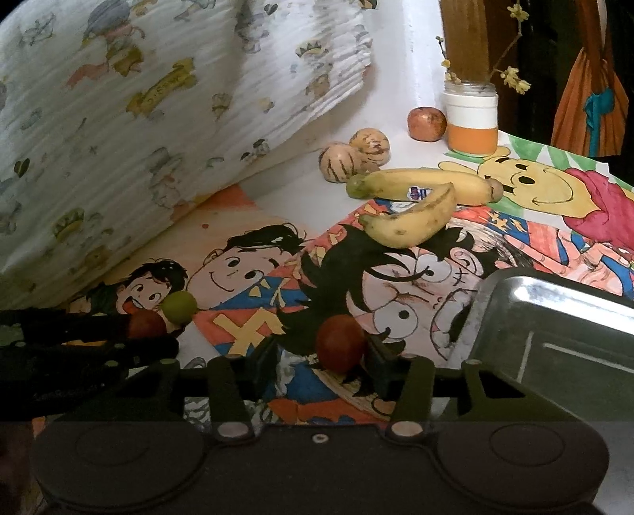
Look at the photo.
Which is at a greater distance from the camera, the metal tray @ (555,317) or the orange-and-white jar @ (471,118)?
Answer:
The orange-and-white jar is further.
Taking 0.31 m as the threshold, is the apple @ (426,123) beyond it from the camera? Return a boolean.
Answer:
true
Is point (535,131) more in the foreground than point (342,306)? Return a boolean.
Answer:
false
From the camera, how far is point (163,397)?
Answer:
The camera is 0.063 m from point (163,397).
At what distance from the camera does point (352,280) appear?
Answer:
It's roughly 0.217 m from the lens.
